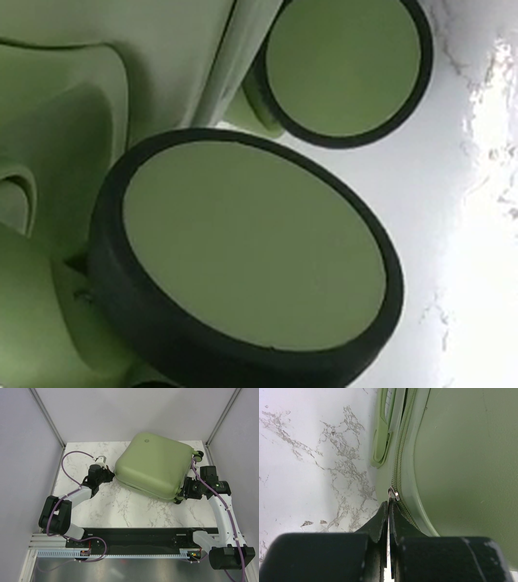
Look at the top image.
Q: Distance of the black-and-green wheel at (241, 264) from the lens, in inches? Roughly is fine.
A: The black-and-green wheel at (241, 264) sits 5 inches from the camera.
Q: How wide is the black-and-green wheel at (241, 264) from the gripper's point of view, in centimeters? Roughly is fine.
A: Edge to edge, the black-and-green wheel at (241, 264) spans 5 centimeters.
